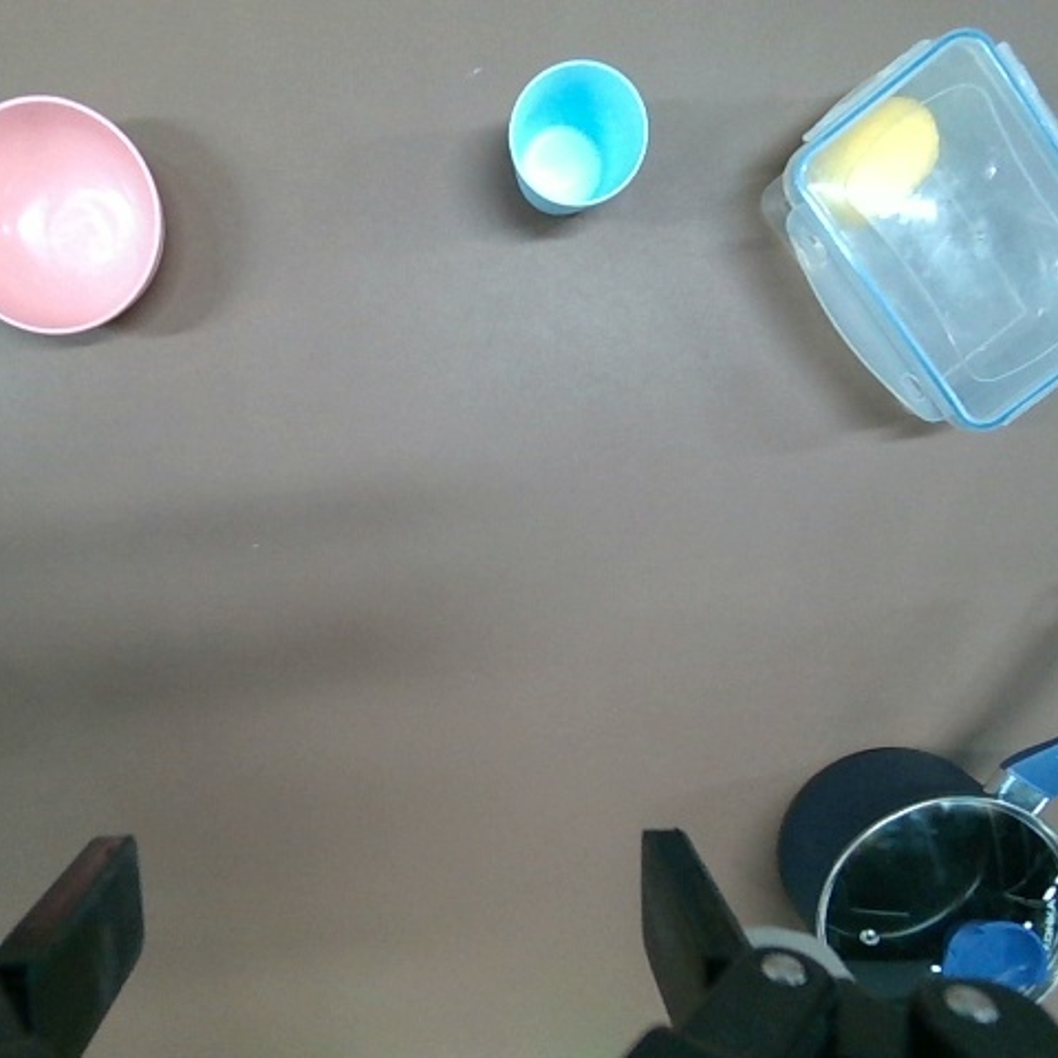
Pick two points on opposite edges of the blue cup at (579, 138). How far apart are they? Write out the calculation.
Actual size ≈ 8.5 cm
Edge pixels: (560, 65), (597, 204)
Apparent size = sqrt((597 - 560)^2 + (204 - 65)^2) = 144 px
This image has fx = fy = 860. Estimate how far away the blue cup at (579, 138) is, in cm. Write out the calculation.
Distance = focal length * actual size / apparent size = 860 * 8.5 / 144 = 50.8 cm
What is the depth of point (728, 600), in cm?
58.9
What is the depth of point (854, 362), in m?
0.560
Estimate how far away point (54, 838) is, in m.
0.622
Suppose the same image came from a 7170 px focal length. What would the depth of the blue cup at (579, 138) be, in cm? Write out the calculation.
Distance = focal length * actual size / apparent size = 7170 * 8.5 / 144 = 423.2 cm
